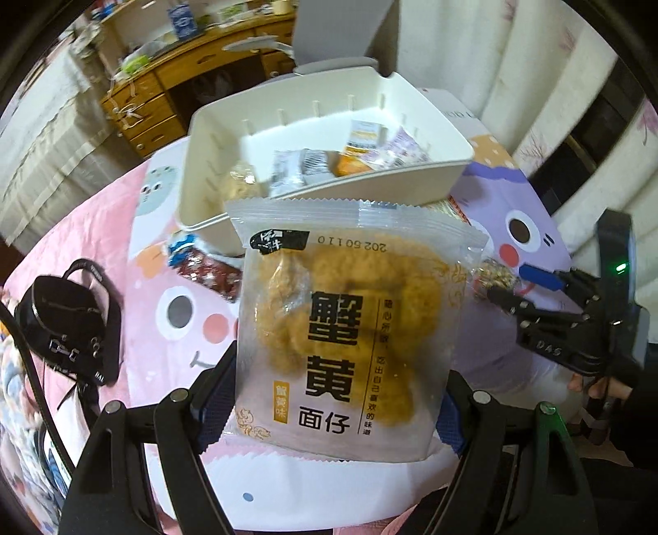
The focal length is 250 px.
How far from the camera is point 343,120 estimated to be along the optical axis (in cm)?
35.9

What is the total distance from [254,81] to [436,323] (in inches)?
67.42

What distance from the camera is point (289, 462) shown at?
0.205 m

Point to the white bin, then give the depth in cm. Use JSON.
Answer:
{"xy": [415, 181], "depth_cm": 23.0}

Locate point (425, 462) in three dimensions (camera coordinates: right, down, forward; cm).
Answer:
(9.9, 18.6, 19.3)

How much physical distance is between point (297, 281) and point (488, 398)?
7.9 cm

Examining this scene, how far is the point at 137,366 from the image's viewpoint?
249 mm

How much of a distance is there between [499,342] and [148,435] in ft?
0.996

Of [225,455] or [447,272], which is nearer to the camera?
[447,272]

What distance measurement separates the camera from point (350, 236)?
0.083 meters

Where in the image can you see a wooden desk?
(172, 78)

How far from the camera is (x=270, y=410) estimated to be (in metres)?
0.084

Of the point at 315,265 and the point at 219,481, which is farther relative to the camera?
the point at 219,481

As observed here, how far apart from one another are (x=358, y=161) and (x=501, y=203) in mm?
212

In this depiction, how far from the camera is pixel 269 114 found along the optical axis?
33.7 cm

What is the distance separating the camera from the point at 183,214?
0.216 metres

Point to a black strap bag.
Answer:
(69, 325)

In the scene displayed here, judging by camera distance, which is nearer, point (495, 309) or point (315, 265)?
point (315, 265)

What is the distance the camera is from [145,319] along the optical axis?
0.270 m

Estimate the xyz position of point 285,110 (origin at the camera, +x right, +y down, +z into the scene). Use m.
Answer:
(-0.069, -0.271, 0.339)
